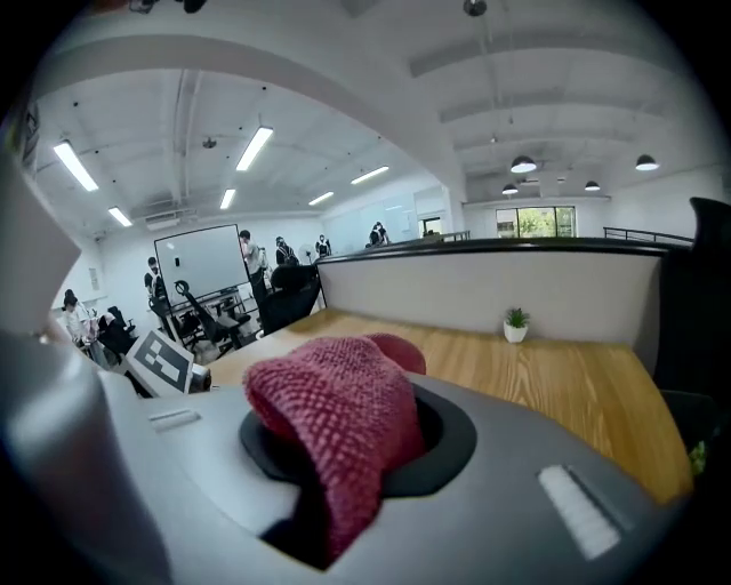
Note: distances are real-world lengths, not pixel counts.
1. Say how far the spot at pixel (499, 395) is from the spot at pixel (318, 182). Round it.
677 cm
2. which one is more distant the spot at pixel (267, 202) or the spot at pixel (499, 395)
The spot at pixel (267, 202)
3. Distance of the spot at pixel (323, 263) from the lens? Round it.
85 cm
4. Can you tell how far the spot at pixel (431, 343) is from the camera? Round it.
47 cm
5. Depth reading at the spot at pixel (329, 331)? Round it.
65 cm
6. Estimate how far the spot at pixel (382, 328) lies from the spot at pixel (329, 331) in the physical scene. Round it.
20 cm
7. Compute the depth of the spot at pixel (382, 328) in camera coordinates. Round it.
61 cm
